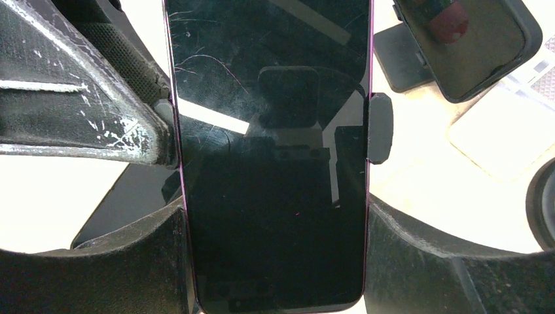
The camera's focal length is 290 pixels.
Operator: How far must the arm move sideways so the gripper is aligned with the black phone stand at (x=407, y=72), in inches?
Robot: The TCP must translate sideways to align with the black phone stand at (x=407, y=72), by 5 inches right.
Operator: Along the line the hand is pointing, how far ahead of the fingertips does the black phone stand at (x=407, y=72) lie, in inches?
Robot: Projected onto the approach axis, the distance from the fingertips to the black phone stand at (x=407, y=72) comes to 6 inches.
